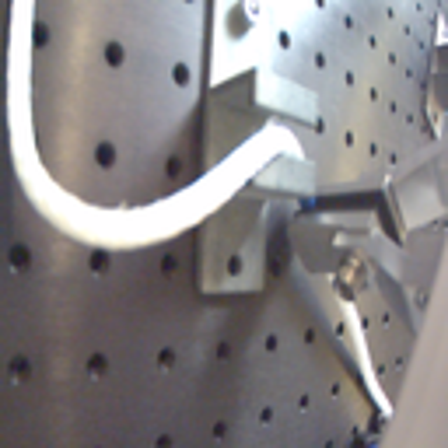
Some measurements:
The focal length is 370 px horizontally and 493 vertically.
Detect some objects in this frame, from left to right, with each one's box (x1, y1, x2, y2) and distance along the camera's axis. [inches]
metal bracket: [196, 0, 318, 294]; 4.4 in
white cable: [336, 298, 392, 420]; 6.9 in

